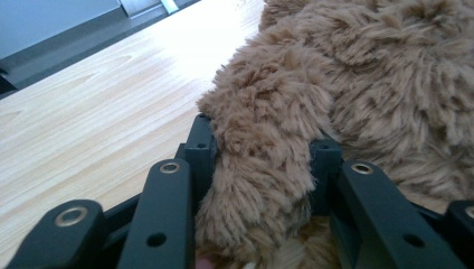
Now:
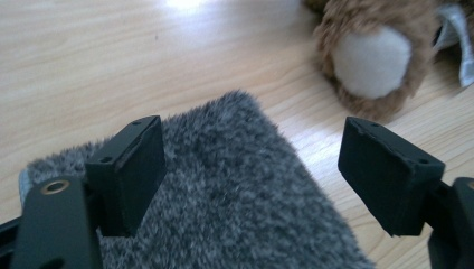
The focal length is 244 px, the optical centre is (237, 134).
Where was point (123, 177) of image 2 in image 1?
on the gripper
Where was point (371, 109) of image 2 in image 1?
out of view
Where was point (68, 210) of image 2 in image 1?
on the gripper
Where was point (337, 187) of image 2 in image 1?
out of view
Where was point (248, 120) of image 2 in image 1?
out of view
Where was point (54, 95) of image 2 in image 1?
out of view
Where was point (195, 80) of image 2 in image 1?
out of view
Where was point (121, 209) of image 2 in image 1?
on the gripper
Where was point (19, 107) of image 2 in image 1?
out of view
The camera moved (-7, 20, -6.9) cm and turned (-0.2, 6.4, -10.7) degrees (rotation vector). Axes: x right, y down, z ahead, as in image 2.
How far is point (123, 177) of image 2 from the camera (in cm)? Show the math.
In image 1: it moves with the camera, so can't triangulate
Depth by eye ≈ 6.8 cm
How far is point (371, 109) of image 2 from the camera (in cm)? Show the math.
In image 1: out of view, so can't triangulate
Depth by eye ≈ 17.3 cm
